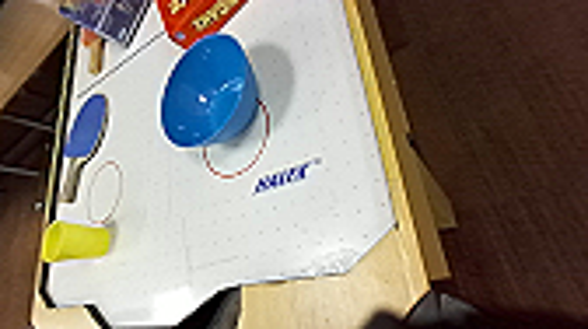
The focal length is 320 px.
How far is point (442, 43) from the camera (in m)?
1.095
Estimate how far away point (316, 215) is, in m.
0.329
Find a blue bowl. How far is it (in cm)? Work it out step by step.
Position in the image: (208, 92)
Opposite edges: (210, 36), (210, 141)
Size in pixels = 141 - 36 = 105 px
True size: about 14.1 cm
Distance = focal length * true size / size in pixels = 320 * 14.1 / 105 = 43.0 cm
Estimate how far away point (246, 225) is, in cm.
37.8
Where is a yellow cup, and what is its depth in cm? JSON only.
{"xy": [75, 239], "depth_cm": 51.8}
